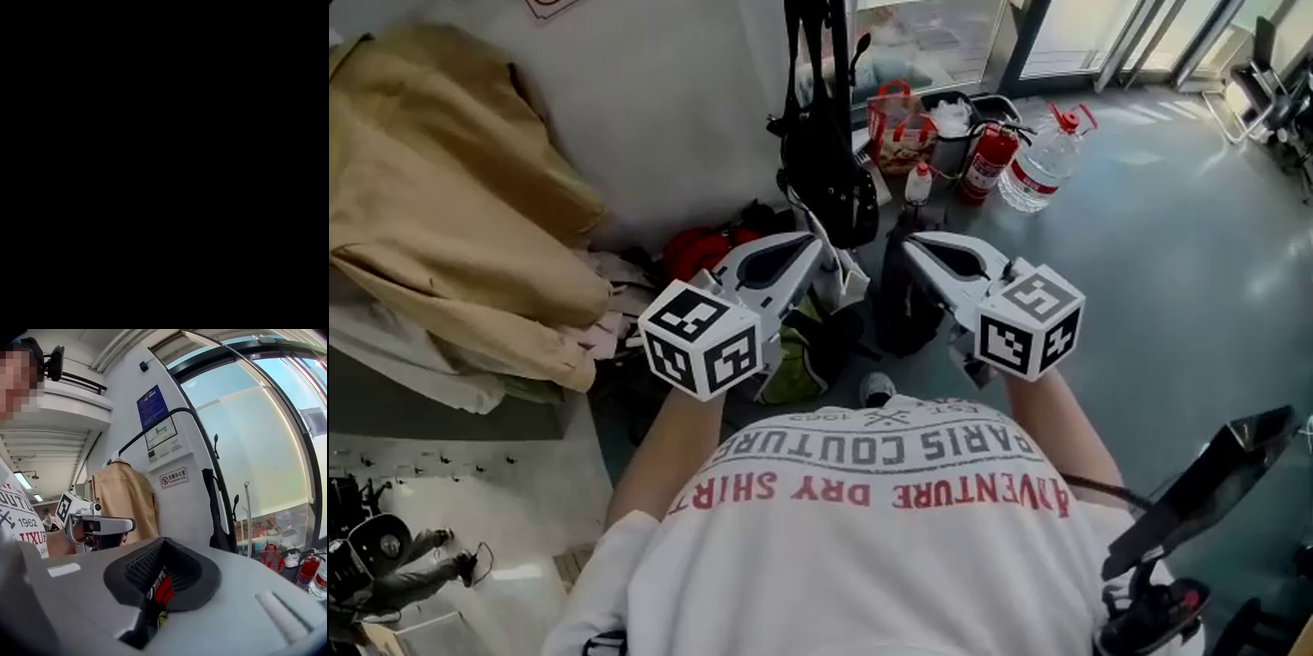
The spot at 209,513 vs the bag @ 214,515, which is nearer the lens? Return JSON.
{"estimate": "bag @ 214,515"}

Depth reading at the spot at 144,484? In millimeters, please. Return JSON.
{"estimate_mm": 835}

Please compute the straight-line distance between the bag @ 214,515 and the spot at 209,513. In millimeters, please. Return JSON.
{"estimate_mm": 297}

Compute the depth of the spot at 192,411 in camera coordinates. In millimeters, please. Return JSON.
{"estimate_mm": 395}

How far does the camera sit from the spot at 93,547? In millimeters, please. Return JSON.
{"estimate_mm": 173}

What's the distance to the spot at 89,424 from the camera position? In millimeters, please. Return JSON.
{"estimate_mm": 1057}

